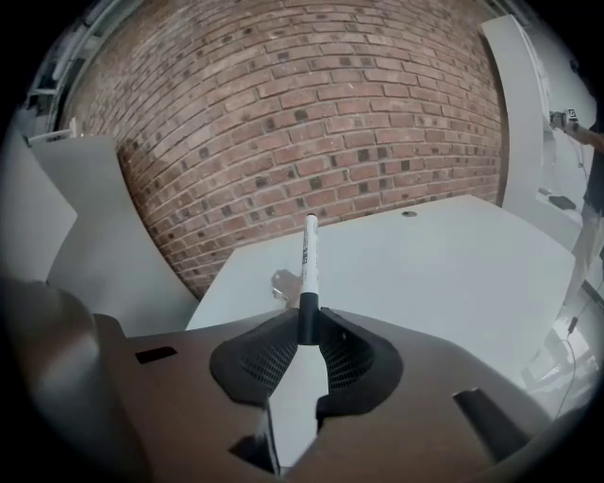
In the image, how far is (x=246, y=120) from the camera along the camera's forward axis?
14.23 inches

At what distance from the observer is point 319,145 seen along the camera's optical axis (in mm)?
422

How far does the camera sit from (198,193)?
465 millimetres

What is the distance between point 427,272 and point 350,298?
7.03 inches

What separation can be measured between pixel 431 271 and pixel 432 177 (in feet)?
1.634

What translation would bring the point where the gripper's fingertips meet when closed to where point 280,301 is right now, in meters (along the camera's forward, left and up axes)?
(0.187, 0.052, -0.079)

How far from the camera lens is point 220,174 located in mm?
442

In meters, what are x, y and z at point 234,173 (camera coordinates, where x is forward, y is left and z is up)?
(0.445, 0.259, 0.239)

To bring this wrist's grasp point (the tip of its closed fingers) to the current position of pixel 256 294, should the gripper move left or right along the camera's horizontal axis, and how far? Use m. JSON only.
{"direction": "left", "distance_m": 0.121}

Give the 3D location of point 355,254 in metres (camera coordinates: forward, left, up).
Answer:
(0.368, -0.126, -0.036)

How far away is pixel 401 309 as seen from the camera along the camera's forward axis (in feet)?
0.677

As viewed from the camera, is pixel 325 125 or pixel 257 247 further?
pixel 257 247

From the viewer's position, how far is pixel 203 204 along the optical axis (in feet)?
1.599

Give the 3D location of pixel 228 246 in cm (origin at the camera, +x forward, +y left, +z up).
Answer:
(58.9, 35.3, -2.7)

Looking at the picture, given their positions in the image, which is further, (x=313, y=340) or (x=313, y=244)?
(x=313, y=244)

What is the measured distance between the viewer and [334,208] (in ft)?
1.754

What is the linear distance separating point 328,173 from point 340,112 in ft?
0.692

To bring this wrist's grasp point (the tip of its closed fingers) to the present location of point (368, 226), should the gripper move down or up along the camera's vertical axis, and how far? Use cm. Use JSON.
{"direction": "up", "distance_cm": 10.0}

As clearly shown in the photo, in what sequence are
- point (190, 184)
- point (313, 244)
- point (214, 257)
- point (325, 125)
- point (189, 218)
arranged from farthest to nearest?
point (214, 257) → point (189, 218) → point (190, 184) → point (325, 125) → point (313, 244)

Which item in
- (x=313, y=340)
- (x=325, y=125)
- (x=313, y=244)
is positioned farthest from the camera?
(x=325, y=125)

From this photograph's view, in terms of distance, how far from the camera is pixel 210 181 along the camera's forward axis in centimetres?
44.9

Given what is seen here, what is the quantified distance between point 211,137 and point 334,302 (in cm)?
62.1

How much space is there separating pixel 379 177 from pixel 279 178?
37.0cm

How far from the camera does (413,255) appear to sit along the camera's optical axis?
303 mm

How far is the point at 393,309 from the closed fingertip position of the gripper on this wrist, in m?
0.199

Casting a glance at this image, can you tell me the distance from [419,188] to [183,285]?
48.73 inches

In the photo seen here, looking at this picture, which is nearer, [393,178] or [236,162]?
[236,162]
